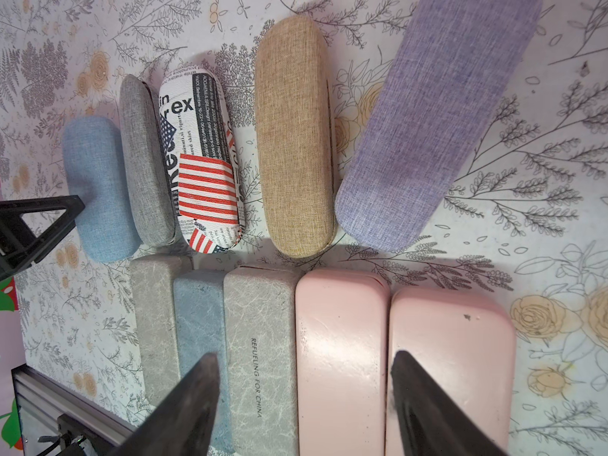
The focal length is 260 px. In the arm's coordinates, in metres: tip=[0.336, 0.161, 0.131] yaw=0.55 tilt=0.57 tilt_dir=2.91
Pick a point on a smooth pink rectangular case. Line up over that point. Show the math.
Smooth pink rectangular case: at (342, 300)
Going straight down, the gripper lands at: (361, 292)
Offset right in the picture: about -0.014 m
Offset up in the picture: about -0.007 m
Picture right, in the arm's axes = (cos(yaw), sin(yaw)) = (cos(0.55), sin(0.55)) = (0.853, 0.523)
Picture up, in the arm's axes = (-sin(yaw), cos(yaw)) = (-0.523, 0.853)
Move = offset right * picture right + offset up * picture up = -0.014 * (0.853, 0.523) + (-0.007) * (-0.523, 0.853) = (-0.008, -0.013) m
Target = tip + move = (0.336, 0.161) + (-0.008, -0.013) = (0.328, 0.148) m
Length of the move = sqrt((-0.008)^2 + (-0.013)^2) = 0.015 m
Lined up before the move (within 0.02 m)? 0.015 < 0.02, so yes
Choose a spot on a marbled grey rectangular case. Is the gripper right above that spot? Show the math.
Marbled grey rectangular case: at (261, 285)
Going straight down, the gripper lands at: (361, 292)
Offset right in the picture: about -0.080 m
Offset up in the picture: about -0.004 m
Picture right, in the arm's axes = (cos(yaw), sin(yaw)) = (cos(0.55), sin(0.55)) = (0.853, 0.523)
Picture up, in the arm's axes = (-sin(yaw), cos(yaw)) = (-0.523, 0.853)
Move = offset right * picture right + offset up * picture up = -0.080 * (0.853, 0.523) + (-0.004) * (-0.523, 0.853) = (-0.066, -0.045) m
Target = tip + move = (0.336, 0.161) + (-0.066, -0.045) = (0.270, 0.116) m
Length of the move = sqrt((-0.066)^2 + (-0.045)^2) = 0.080 m
Lined up (within 0.02 m)? 0.080 >= 0.02, so no
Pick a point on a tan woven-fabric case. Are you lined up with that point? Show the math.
Tan woven-fabric case: at (292, 84)
Going straight down, the gripper lands at: (361, 292)
Offset right in the picture: about -0.050 m
Offset up in the picture: about 0.137 m
Picture right, in the arm's axes = (cos(yaw), sin(yaw)) = (cos(0.55), sin(0.55)) = (0.853, 0.523)
Picture up, in the arm's axes = (-sin(yaw), cos(yaw)) = (-0.523, 0.853)
Move = offset right * picture right + offset up * picture up = -0.050 * (0.853, 0.523) + 0.137 * (-0.523, 0.853) = (-0.114, 0.091) m
Target = tip + move = (0.336, 0.161) + (-0.114, 0.091) = (0.222, 0.252) m
Length of the move = sqrt((-0.114)^2 + 0.091^2) = 0.146 m
Lined up (within 0.02 m)? 0.146 >= 0.02, so no
